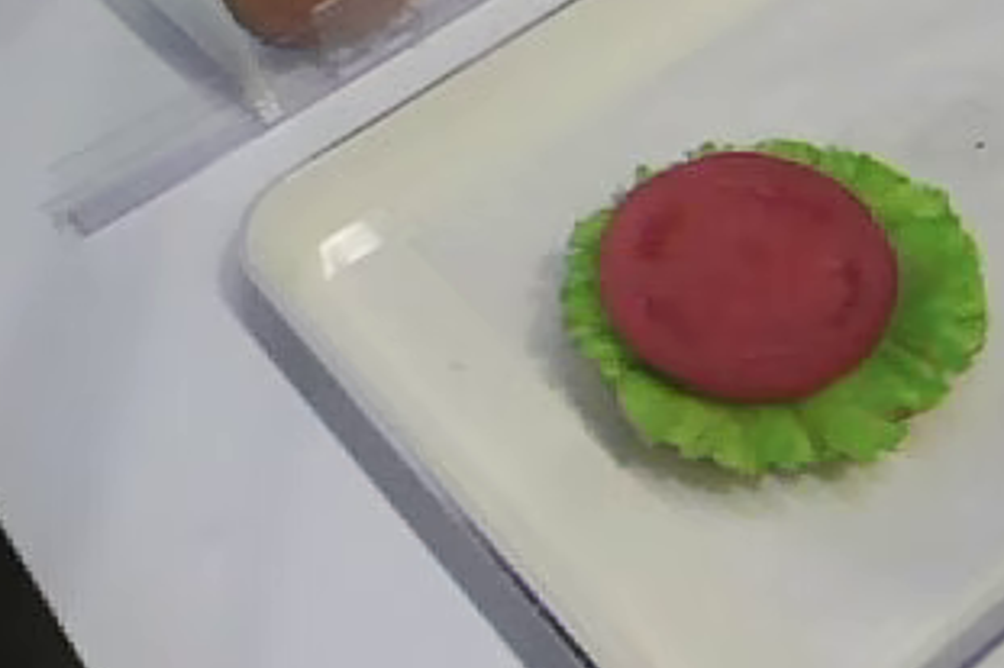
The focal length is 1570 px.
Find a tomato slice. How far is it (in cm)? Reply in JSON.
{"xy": [747, 266], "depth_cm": 43.3}
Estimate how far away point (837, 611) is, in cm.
39.4
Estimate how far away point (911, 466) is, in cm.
41.7
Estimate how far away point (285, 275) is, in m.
0.487
